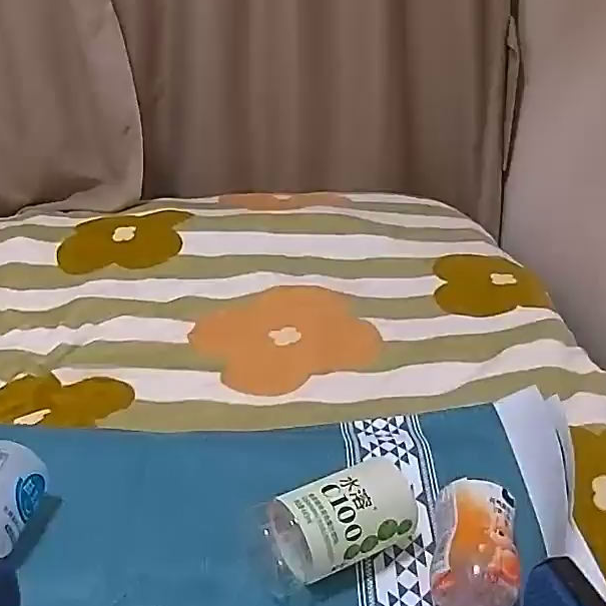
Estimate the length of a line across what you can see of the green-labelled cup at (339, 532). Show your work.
True size ≈ 6.0 cm
Opposite edges: (311, 481), (356, 562)
Size in pixels = √((356 − 311)² + (562 − 481)²) = 93 px
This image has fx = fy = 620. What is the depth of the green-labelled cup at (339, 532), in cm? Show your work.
Distance from the camera = focal length × true size / size in pixels = 620 × 6.0 / 93 = 40.0 cm
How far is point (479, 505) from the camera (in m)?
0.382
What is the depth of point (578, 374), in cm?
79.6
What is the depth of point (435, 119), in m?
1.431
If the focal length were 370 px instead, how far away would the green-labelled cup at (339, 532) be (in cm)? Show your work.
Distance from the camera = focal length × true size / size in pixels = 370 × 6.0 / 93 = 23.9 cm
